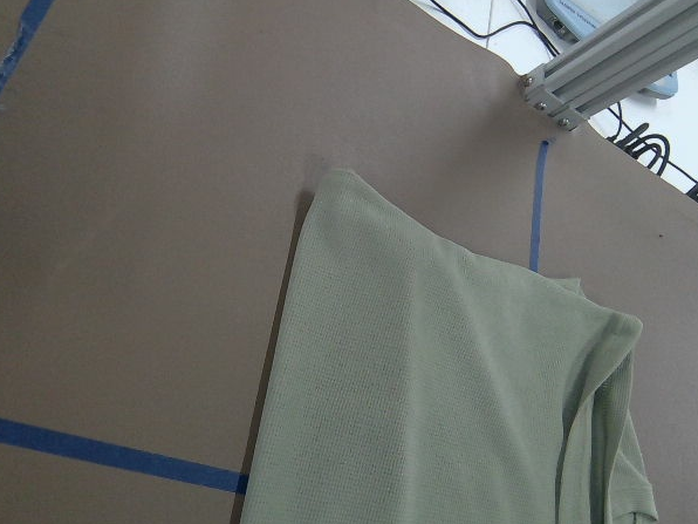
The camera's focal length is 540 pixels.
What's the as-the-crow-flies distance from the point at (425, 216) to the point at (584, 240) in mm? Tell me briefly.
roughly 191 mm

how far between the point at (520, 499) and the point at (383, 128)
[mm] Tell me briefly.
Just about 286 mm.

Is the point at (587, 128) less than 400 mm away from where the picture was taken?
no

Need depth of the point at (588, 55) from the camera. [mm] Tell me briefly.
It's 457 mm away.

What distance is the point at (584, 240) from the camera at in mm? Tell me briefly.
513 mm.

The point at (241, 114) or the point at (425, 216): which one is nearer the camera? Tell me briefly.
The point at (241, 114) sits closer.

